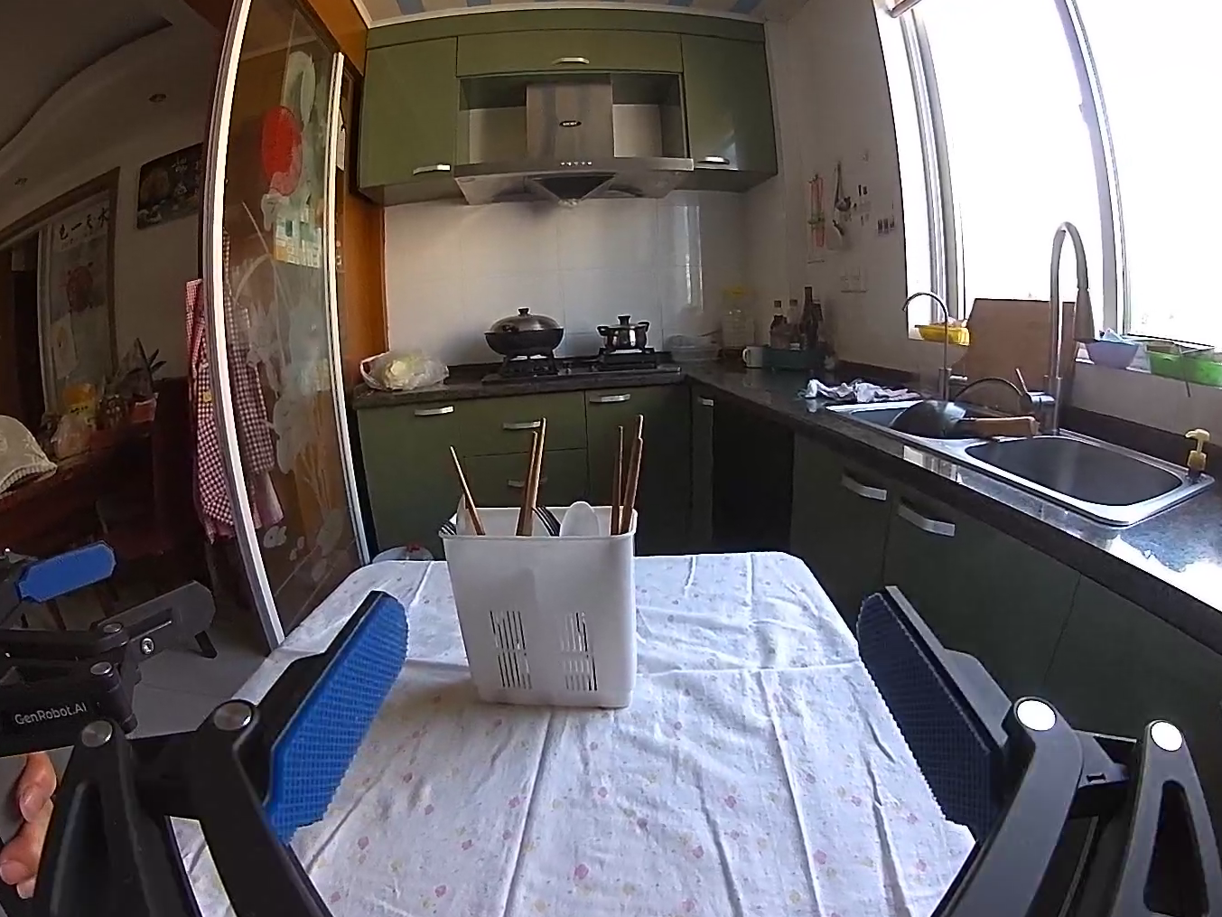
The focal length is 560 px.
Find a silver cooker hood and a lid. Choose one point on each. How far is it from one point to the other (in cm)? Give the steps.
Silver cooker hood: pixel (567, 163), depth: about 194.9 cm
Lid: pixel (522, 322), depth: about 212.8 cm
Difference in the image plane: about 63.0 cm
Depth difference = 212.8 - 194.9 = 17.9 cm
Total distance = sqrt(difference in the image plane^2 + depth difference^2) = sqrt(63.0^2 + 17.9^2) = 65.5 cm
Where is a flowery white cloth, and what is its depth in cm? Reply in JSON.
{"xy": [748, 837], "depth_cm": 27.8}
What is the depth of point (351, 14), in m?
1.481
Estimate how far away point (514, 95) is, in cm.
209.0
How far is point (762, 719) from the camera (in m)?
0.392
